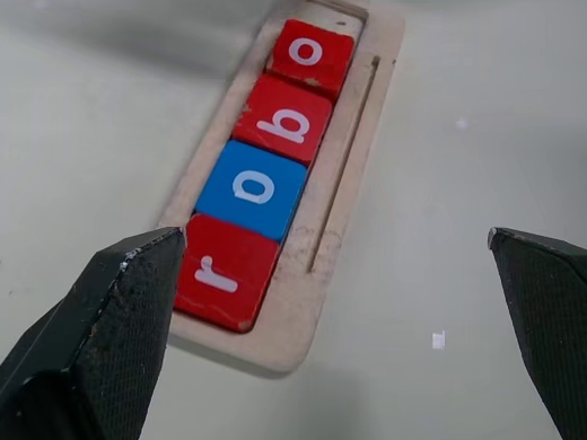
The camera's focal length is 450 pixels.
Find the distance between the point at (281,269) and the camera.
Estimated at 150 mm.
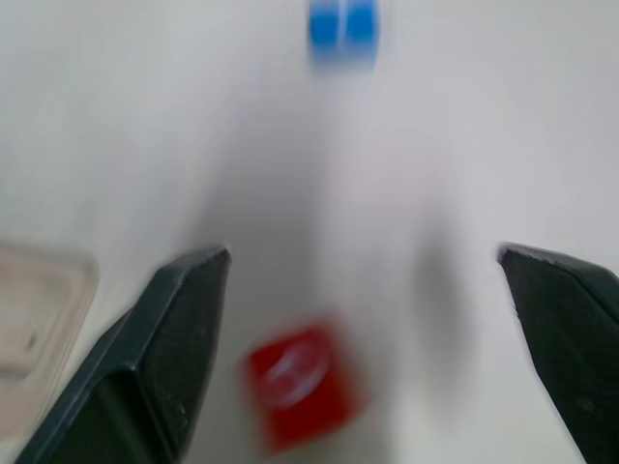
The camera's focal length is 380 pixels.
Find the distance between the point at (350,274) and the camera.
Estimated at 135 mm.
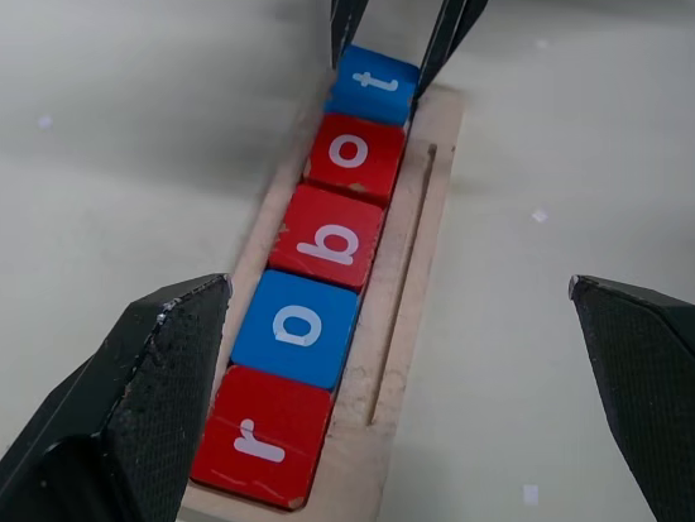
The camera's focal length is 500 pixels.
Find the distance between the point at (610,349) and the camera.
Estimated at 88 mm.
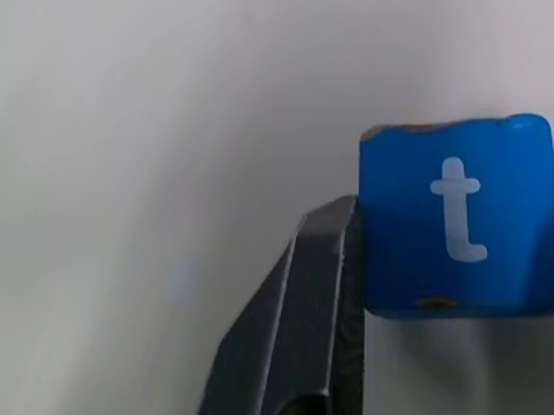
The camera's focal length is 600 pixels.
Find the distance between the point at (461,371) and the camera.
Estimated at 91 mm.
